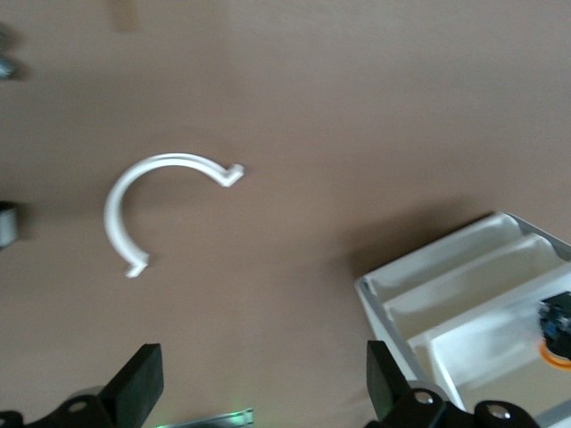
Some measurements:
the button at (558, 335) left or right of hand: right
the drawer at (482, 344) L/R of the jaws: right
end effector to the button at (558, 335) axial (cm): 22.3
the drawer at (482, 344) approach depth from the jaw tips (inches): 9.6
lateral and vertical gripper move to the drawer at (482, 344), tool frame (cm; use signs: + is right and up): [24.6, -11.4]
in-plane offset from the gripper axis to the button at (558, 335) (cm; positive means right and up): [32.0, -9.3]
